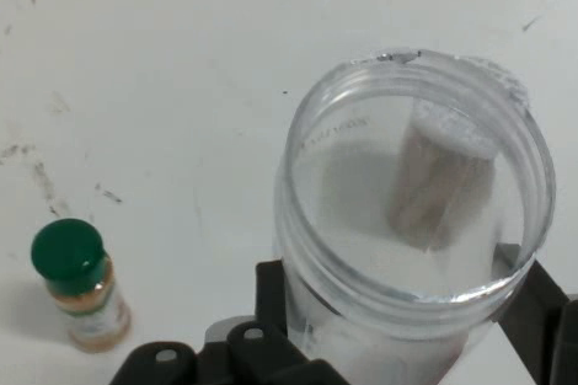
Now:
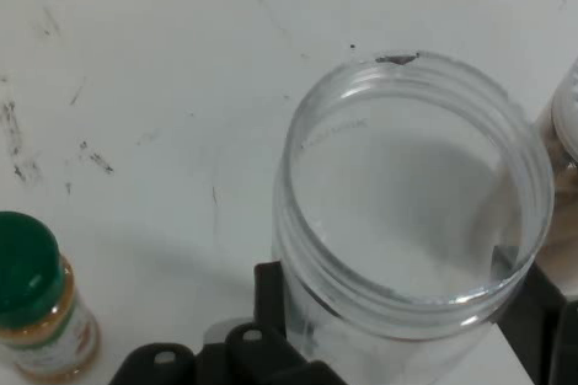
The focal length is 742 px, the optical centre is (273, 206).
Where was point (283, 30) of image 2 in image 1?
[233, 86]
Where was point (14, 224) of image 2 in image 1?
[70, 226]
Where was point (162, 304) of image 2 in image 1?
[170, 288]
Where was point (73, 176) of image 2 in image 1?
[93, 209]
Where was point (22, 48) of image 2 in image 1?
[42, 124]
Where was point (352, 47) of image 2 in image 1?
[286, 93]
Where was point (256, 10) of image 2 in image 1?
[212, 75]
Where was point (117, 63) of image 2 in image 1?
[114, 125]
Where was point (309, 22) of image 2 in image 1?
[252, 79]
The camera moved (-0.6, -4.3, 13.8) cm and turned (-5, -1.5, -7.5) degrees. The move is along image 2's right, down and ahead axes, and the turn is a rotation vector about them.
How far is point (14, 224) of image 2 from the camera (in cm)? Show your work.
Same point in image 1: (70, 226)
Lens distortion: small
Without the rotation = (70, 226) rotated by (5, 1.5, 7.5) degrees = (93, 136)
Parallax in y = 136 - 224 = -88 px
Pixels from centre = 136 - 206 = -70 px
Depth = (focal length × move down - pixels from centre × move ahead) / parallax = (742 × (-4.3) - (-70) × 13.8) / (-88) = (-3190.6 - (-966)) / (-88) = -2224.6 / (-88) = 25.3 cm
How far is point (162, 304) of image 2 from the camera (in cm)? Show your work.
Same point in image 1: (170, 288)
Lens distortion: small
Without the rotation = (170, 288) rotated by (5, 1.5, 7.5) degrees = (185, 210)
Parallax in y = 210 - 304 = -94 px
Pixels from centre = 210 - 206 = 4 px
Depth = (focal length × move down - pixels from centre × move ahead) / parallax = (742 × (-4.3) - 4 × 13.8) / (-94) = (-3190.6 - 55.2) / (-94) = -3245.8 / (-94) = 34.5 cm
